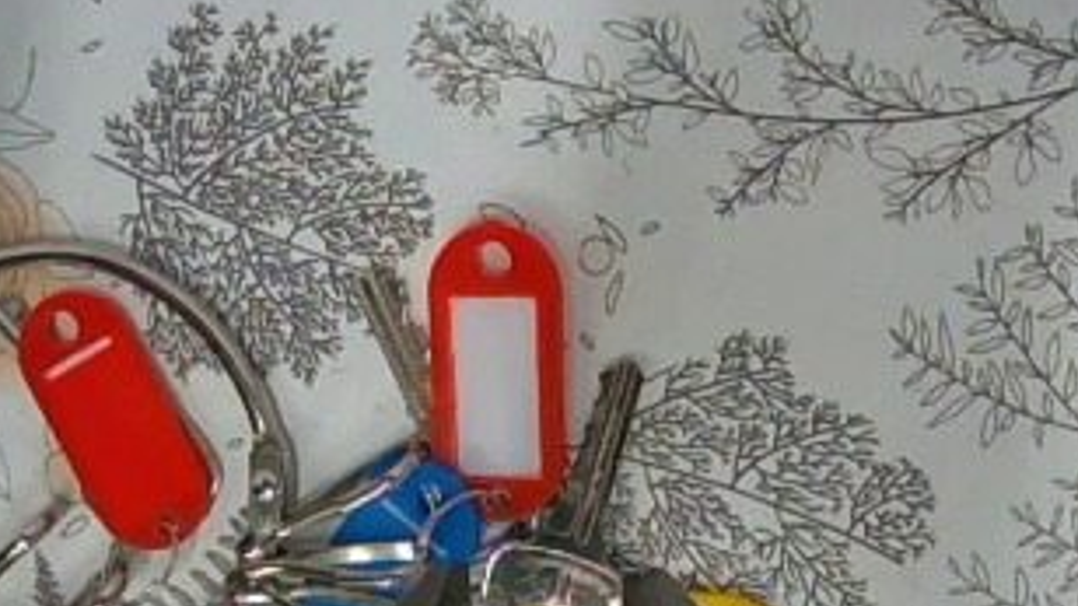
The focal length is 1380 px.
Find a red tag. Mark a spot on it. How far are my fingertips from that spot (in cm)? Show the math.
Where the fingertips would meet: pixel (548, 597), depth ≈ 14.9 cm
Red tag: pixel (141, 464), depth ≈ 24.0 cm
Forward = object depth - fingertip depth = 24.0 - 14.9 = 9.1 cm
Right of the fingertips ≈ -7.2 cm
Down from the fingertips ≈ -1.2 cm
Straight-line distance = √(forward² + right² + down²) = √(9.1² + (-7.2)² + (-1.2)²) = 11.7 cm
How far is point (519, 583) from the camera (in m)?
0.232
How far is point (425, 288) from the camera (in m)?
0.228
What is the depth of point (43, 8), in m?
0.232
